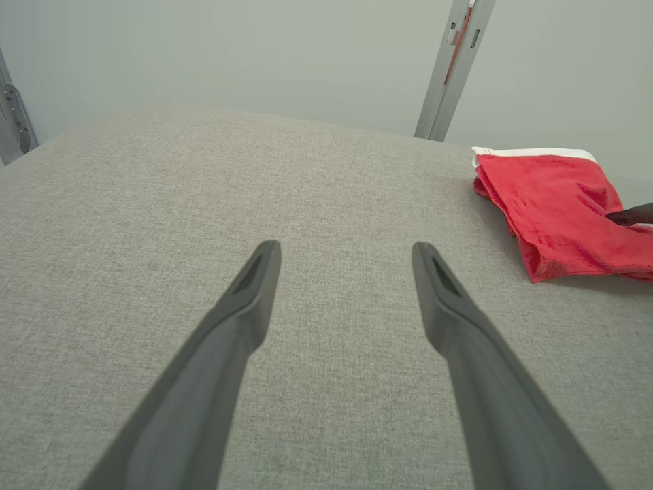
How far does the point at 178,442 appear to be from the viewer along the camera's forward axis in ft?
0.184

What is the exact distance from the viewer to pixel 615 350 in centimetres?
22.1

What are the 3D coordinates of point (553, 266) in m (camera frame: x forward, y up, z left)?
(0.243, -0.016, -0.172)

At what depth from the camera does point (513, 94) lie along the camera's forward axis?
697mm

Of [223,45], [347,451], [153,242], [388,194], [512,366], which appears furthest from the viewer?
[223,45]

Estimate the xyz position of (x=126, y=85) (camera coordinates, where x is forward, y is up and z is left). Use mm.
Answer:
(758, 374, 469)

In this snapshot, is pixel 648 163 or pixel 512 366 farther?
pixel 648 163

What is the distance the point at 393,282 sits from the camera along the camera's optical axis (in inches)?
9.42

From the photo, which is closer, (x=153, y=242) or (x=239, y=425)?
(x=239, y=425)

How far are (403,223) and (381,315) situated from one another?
0.331 feet

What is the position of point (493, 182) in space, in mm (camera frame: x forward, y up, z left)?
(295, 58, -153)

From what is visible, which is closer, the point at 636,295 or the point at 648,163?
the point at 636,295

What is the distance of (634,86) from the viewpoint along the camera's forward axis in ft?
2.165

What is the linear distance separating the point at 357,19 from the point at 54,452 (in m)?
0.754

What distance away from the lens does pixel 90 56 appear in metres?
0.720

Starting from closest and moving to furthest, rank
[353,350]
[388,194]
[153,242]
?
[353,350] < [153,242] < [388,194]

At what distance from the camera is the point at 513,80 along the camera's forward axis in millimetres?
680

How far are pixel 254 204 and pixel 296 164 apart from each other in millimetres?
85

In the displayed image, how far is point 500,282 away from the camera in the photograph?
0.252 metres

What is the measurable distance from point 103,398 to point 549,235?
0.310m

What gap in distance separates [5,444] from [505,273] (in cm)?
32.1

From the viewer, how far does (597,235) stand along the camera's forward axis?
9.85 inches

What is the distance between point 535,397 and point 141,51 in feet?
2.971
